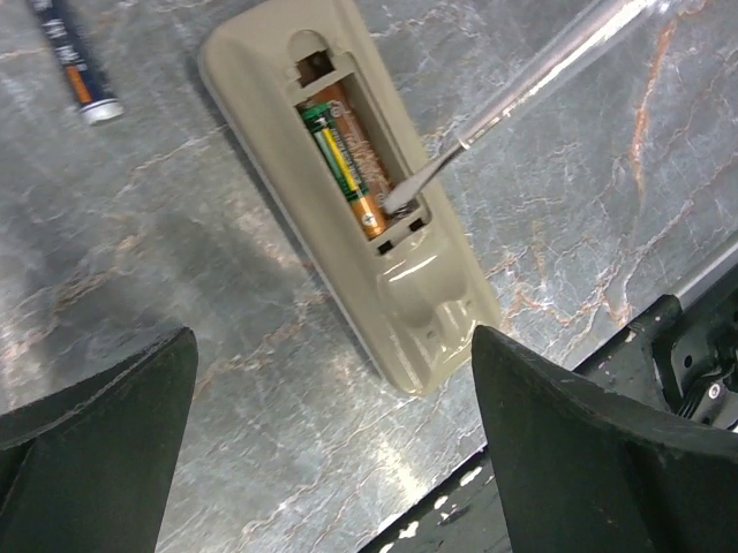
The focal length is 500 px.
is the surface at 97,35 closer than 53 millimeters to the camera Nope.
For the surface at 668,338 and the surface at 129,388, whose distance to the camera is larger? The surface at 668,338 is further.
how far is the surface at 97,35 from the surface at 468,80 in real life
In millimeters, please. About 123 millimeters, straight-line.
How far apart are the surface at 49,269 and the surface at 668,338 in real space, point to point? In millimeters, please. Around 263 millimeters.
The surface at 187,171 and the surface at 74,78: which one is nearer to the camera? The surface at 74,78 is closest.
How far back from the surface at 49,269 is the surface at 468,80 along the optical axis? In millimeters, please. The gap is 53 millimeters.
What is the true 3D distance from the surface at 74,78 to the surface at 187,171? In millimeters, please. ~37 millimeters
